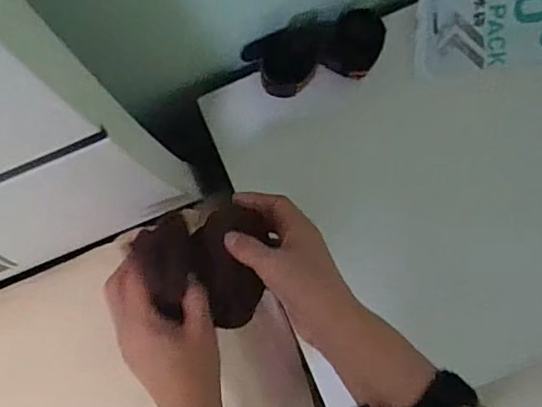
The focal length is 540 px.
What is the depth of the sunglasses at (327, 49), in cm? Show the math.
Edges: (242, 61), (383, 22)
True span: about 14.0 cm
Span in the image = sqrt((383 - 242)^2 + (61 - 22)^2) = 146 px
Depth = focal length * true span / span in the image = 540 * 14.0 / 146 = 51.8 cm
